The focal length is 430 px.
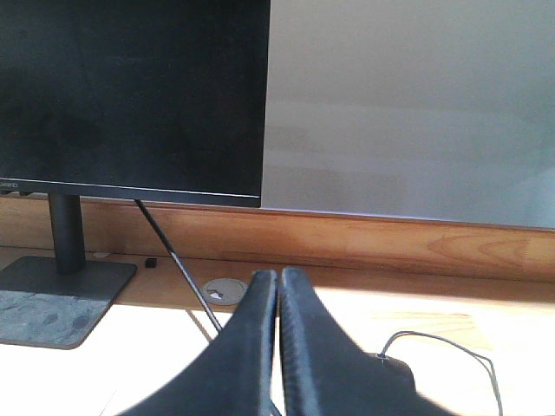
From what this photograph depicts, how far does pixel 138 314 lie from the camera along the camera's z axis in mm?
521

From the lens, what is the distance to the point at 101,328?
49.2cm

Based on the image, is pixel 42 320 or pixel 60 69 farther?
pixel 42 320

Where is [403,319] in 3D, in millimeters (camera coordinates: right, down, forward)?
(158, 162, 546)

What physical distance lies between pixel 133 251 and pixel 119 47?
350 millimetres

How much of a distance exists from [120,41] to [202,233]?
0.32 meters

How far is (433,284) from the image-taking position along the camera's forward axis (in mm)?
630

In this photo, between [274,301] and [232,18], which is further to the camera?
[232,18]

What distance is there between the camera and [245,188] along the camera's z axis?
0.44 m

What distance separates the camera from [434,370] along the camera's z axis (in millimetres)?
463

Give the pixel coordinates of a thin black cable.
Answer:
[175,258]

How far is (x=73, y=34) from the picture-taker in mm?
413

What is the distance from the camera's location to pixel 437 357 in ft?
1.58

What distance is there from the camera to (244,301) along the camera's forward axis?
3.75 inches

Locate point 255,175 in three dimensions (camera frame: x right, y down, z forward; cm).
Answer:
(-2.3, -1.6, 43.8)

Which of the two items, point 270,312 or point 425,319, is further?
point 425,319

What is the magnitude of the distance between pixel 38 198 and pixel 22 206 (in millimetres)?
27

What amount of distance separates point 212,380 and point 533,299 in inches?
26.33
